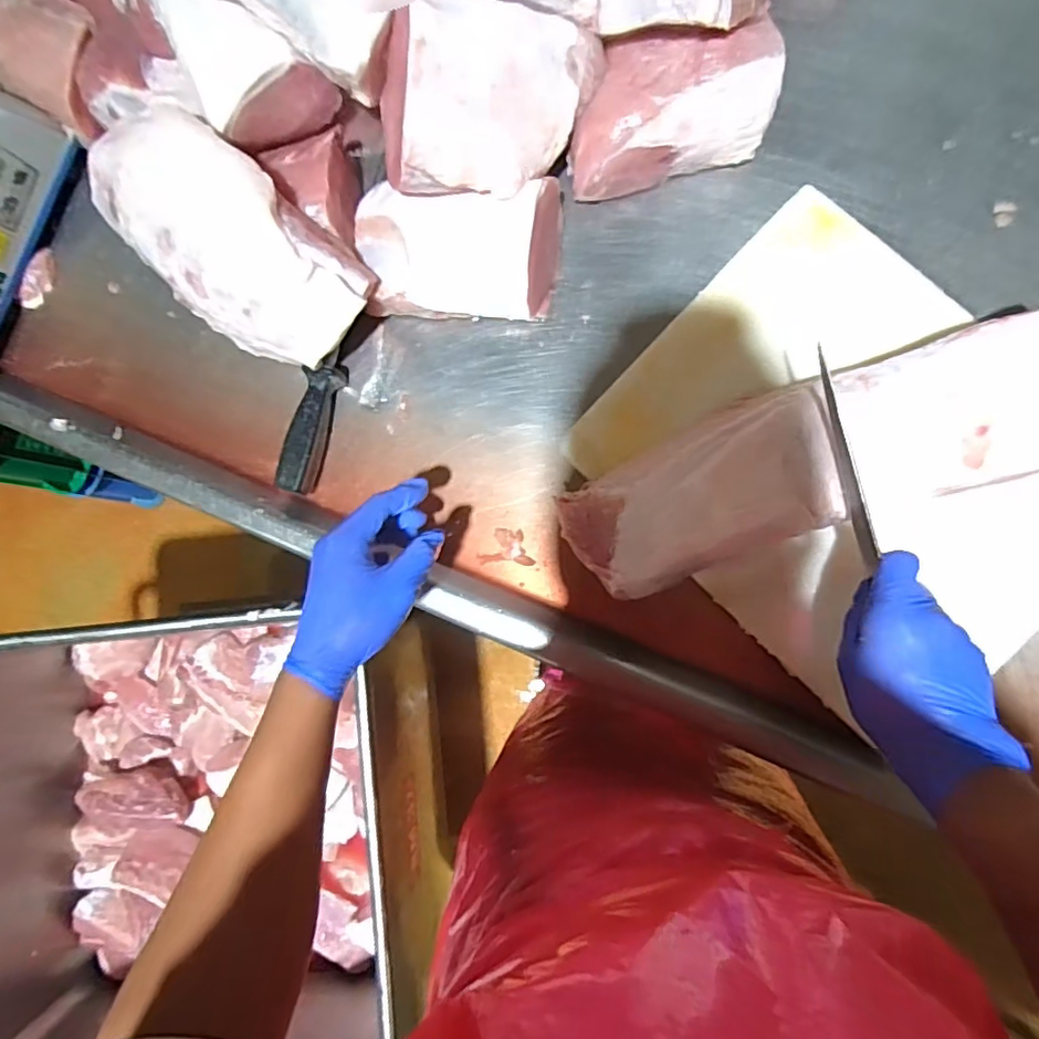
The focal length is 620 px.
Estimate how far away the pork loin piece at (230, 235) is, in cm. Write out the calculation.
Edge pixels: (109, 128), (336, 346)
True span ≈ 26.3 cm
Span in the image = √((336 − 109)² + (346 − 128)²) = 315 px
Depth = focal length × true span / span in the image = 620 × 26.3 / 315 = 51.8 cm
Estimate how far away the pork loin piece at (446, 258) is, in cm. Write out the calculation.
Edge pixels: (356, 248), (560, 248)
True span ≈ 18.1 cm
Span in the image = 560 − 356 = 204 px
Depth = focal length × true span / span in the image = 620 × 18.1 / 204 = 55.0 cm
